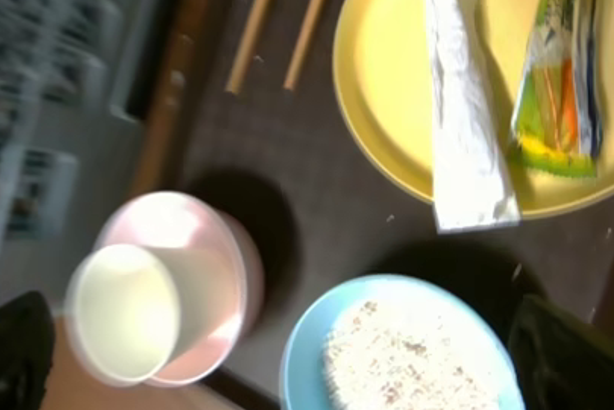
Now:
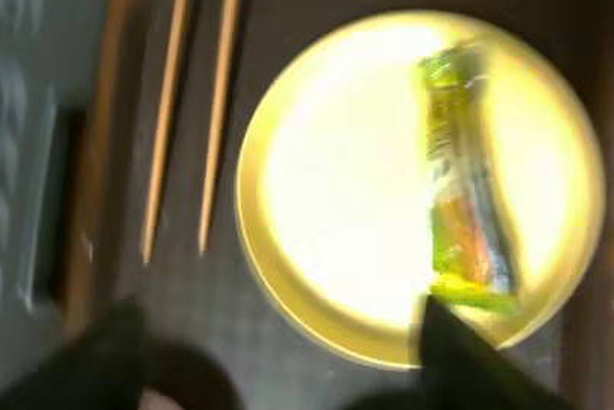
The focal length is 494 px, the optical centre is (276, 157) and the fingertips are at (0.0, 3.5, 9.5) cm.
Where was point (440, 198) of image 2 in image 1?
[537, 64]
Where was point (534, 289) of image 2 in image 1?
out of view
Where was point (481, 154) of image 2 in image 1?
[590, 24]
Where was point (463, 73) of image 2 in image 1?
out of view
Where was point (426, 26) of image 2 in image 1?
out of view
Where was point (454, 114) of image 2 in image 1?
out of view
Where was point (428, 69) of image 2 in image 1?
out of view
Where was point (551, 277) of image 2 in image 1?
out of view
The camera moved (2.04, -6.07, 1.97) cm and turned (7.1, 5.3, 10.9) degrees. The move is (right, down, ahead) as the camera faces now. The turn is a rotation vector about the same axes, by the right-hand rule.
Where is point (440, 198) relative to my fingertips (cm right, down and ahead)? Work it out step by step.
Match in image 1: (537, 64)
Lens distortion: small
Corrected for the turn = (537, 64) rotated by (-7.1, -5.3, -10.9) degrees = (462, 88)
Shift in y = 88 − 198 = -110 px
Pixels from centre = 88 − 157 = -69 px
Depth = (focal length × move down − pixels from centre × move ahead) ÷ shift = (494 × (-6.07) − (-69) × 1.97) ÷ (-110) = (-2998.58 − (-135.93)) ÷ (-110) = -2862.65 ÷ (-110) = 26.0 cm
Right of the camera = (x − centre x) × depth ÷ focal length = (440 − 276) × 26.0 ÷ 494 = 8.6 cm
Down from the camera = (y − centre y) × depth ÷ focal length = (198 − 157) × 26.0 ÷ 494 = 2.2 cm
From the fingertips = (right, down, depth) − fingertips = (8.6, 2.2, 26.0) − (0.0, 3.5, 9.5) = (8.6, -1.3, 16.5) cm
If I closed now, would that point be between the fingertips? no
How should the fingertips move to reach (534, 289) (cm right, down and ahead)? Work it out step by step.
Match in image 1: out of view, so can't triangulate
Estimated depth ≈ 23.8 cm
Right of the camera ≈ 12.6 cm
Down from the camera ≈ 6.4 cm
From the fingertips = (right, down, depth) − fingertips = (12.6, 6.4, 23.8) − (0.0, 3.5, 9.5) = (12.6, 2.9, 14.3) cm
If I closed now, would that point be between the fingertips? no
